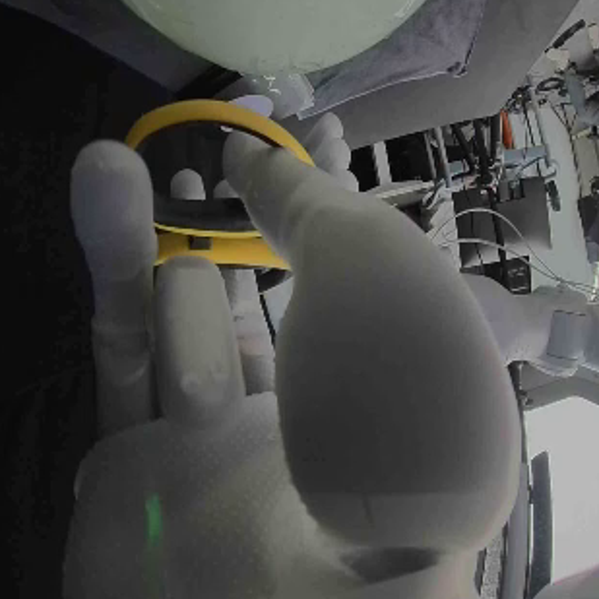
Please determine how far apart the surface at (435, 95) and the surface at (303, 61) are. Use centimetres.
It's about 47.7cm.
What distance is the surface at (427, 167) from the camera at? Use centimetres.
Close to 150.2cm.
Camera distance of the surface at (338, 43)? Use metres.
It's 0.075m away.
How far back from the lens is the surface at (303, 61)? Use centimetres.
I'd estimate 8.3cm.
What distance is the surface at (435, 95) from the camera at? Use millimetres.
Its depth is about 402mm.
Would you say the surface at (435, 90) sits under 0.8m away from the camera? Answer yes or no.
Yes
